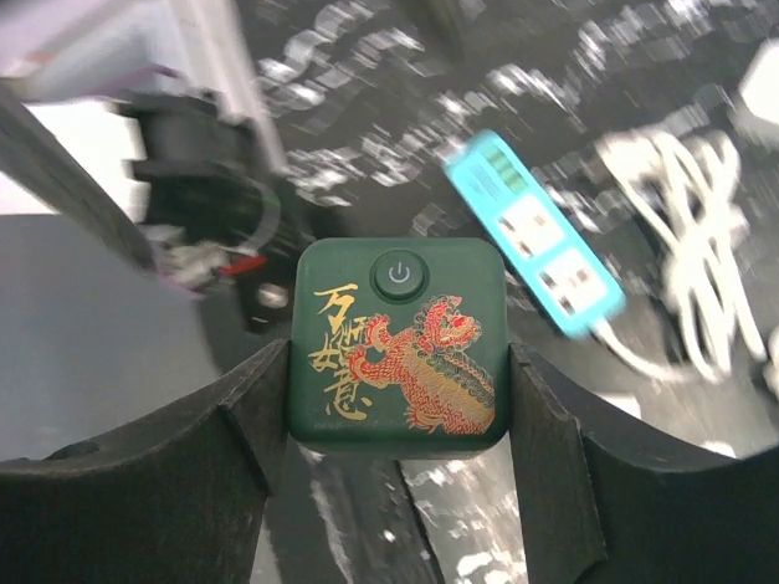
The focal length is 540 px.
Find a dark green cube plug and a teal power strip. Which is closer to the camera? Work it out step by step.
Dark green cube plug: pixel (399, 313), depth ≈ 13.8 cm
Teal power strip: pixel (572, 285), depth ≈ 36.6 cm
Depths: 13.8 < 36.6
Answer: dark green cube plug
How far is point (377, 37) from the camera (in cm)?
48.0
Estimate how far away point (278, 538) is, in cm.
41.9
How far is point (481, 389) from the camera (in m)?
0.13
